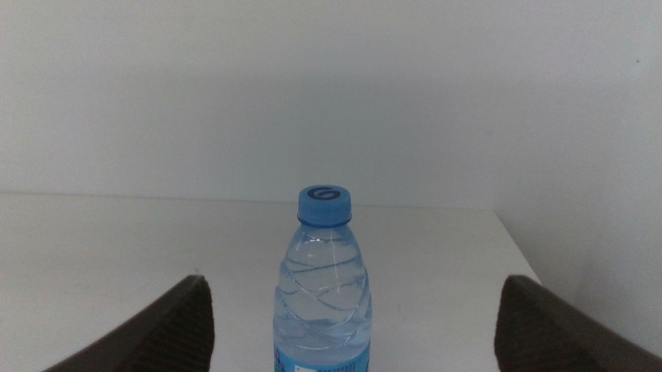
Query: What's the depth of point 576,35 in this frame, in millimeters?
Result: 564 millimeters
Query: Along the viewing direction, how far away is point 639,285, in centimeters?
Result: 54.8 centimeters
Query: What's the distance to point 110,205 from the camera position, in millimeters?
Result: 635 millimeters
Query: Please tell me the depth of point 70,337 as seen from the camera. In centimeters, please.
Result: 37.7 centimeters
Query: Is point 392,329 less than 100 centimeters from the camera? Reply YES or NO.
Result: YES
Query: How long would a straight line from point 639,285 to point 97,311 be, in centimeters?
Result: 58.0 centimeters
